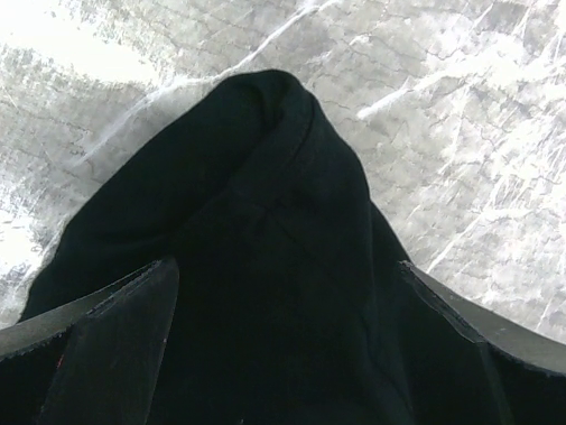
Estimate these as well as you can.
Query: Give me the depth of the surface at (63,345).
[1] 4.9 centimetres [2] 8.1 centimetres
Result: [2] 8.1 centimetres
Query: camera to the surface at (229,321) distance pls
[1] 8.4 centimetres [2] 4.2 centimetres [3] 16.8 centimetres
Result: [3] 16.8 centimetres
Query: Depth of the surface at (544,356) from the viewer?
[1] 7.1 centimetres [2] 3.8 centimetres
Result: [1] 7.1 centimetres
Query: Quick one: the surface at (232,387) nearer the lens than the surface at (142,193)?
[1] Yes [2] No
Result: [2] No
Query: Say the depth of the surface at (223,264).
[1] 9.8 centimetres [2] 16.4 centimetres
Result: [2] 16.4 centimetres
